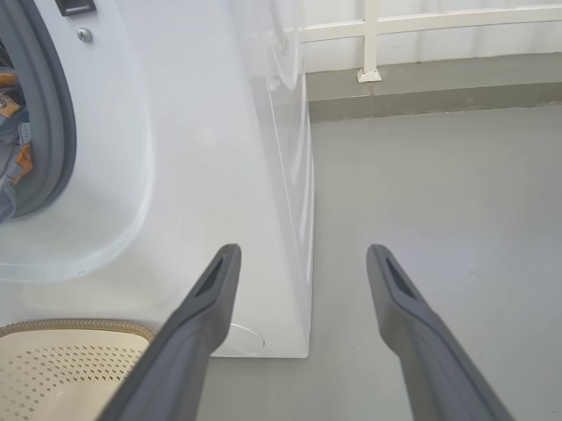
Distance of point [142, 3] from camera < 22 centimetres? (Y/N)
Y
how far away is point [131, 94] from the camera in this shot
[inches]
8.4
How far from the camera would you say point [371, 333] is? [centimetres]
46.1
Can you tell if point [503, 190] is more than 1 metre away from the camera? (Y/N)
N
